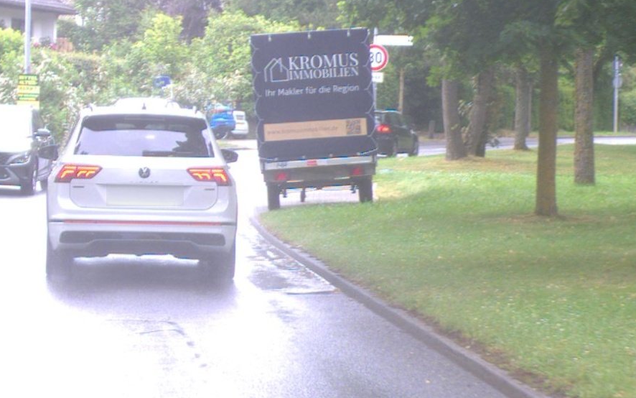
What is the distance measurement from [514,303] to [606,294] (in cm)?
109

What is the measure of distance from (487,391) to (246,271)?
862 centimetres

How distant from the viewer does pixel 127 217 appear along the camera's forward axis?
22321 millimetres

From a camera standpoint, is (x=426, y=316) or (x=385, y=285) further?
(x=385, y=285)

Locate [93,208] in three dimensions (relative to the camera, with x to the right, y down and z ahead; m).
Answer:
(-2.03, 0.09, 22.37)

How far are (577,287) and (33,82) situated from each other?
45290mm

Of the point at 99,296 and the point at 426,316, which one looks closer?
the point at 426,316

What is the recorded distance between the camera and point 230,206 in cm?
2243

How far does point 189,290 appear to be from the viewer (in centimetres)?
2229

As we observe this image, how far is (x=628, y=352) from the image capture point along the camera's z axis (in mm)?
14492

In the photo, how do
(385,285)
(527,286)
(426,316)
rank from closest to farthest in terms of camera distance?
(426,316) < (527,286) < (385,285)

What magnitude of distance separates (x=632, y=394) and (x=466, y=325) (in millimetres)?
4609

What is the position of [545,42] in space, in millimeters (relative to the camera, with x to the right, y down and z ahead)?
(2705, -1848, 29108)

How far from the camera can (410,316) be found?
19.2 m

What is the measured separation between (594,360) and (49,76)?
160 feet

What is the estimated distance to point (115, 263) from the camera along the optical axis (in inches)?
875

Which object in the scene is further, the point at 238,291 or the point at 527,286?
the point at 238,291

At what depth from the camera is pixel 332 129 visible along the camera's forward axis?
125ft

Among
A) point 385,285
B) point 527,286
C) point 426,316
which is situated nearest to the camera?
point 426,316

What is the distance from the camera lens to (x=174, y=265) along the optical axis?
22404 mm

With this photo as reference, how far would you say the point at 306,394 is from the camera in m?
14.2

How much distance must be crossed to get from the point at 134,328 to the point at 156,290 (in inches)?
160

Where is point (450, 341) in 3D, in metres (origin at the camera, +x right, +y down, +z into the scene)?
(0.90, 0.97, 16.81)
